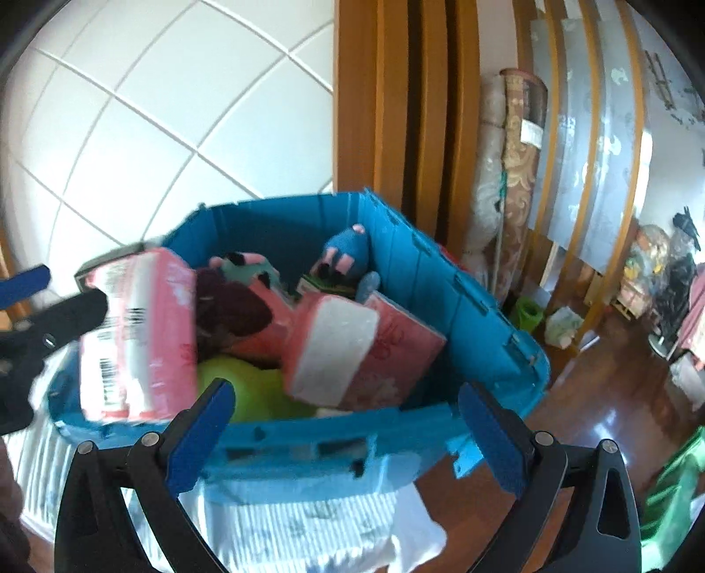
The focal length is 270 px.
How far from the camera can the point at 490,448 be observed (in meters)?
0.072

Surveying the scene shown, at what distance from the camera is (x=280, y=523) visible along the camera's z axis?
285 millimetres

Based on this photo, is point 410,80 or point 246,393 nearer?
point 246,393

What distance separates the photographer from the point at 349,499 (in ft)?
1.058

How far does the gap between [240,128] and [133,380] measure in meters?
0.813

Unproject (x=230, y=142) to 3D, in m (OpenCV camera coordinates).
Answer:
(-0.359, -0.485, 0.675)

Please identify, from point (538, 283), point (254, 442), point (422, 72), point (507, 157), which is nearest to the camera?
point (254, 442)

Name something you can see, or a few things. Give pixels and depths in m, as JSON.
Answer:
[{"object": "green ball", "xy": [251, 392], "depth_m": 0.200}, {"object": "pink tissue pack", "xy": [353, 353], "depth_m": 0.212}]

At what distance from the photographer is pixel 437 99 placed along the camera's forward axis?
0.628m

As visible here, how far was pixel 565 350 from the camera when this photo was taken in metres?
0.876

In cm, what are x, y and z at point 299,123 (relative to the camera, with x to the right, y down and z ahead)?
(-14.8, -54.9, 70.8)

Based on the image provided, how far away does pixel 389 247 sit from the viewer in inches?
17.04

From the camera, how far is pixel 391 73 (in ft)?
1.832

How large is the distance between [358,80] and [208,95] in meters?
0.450

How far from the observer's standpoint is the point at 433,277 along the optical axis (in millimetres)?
298

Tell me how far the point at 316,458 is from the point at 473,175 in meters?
0.978

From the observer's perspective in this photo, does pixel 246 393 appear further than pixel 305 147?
No

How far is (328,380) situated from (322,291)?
263mm
